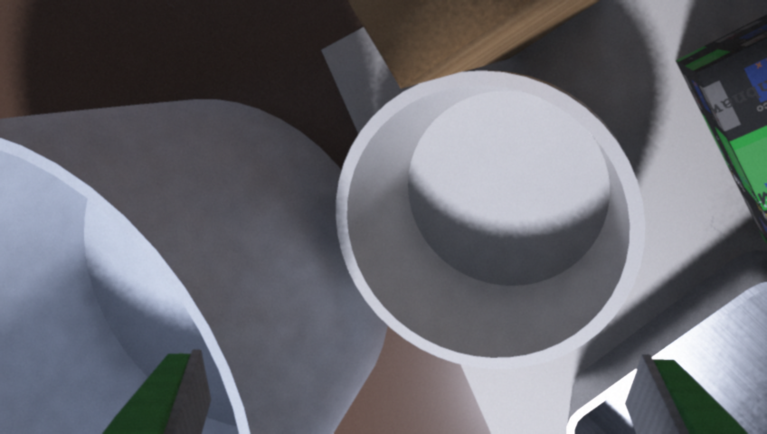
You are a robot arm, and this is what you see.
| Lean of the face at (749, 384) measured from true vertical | 90 deg |
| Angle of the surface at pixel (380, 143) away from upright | 5 deg |
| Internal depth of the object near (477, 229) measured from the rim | 5.7 cm |
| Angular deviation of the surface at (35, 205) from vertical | 2 deg |
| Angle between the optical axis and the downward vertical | 26 deg |
